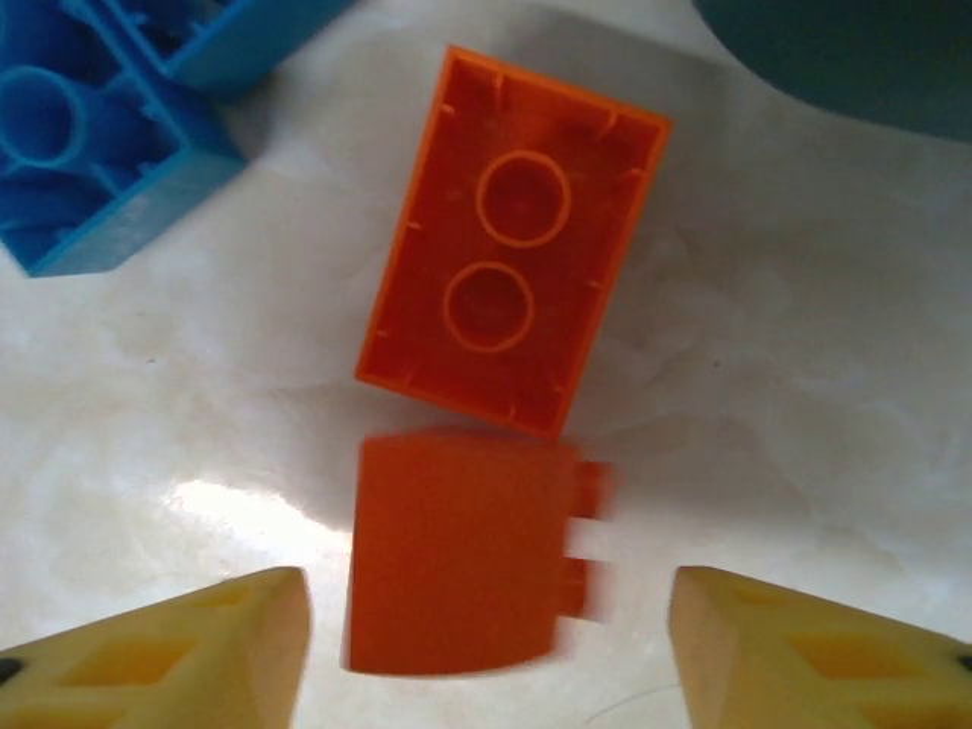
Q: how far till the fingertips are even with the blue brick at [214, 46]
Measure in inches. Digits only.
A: 0.9
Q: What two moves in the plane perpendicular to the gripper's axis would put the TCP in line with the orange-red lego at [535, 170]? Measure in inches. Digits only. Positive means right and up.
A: 0.3, 2.4
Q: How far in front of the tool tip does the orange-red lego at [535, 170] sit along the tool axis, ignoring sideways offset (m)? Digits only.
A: 0.020
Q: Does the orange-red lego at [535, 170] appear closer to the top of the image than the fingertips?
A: yes
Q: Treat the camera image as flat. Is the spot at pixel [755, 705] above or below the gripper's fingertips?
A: below
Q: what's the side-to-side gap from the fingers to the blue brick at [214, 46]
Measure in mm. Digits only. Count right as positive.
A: -38
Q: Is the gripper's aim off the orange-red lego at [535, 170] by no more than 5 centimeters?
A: no
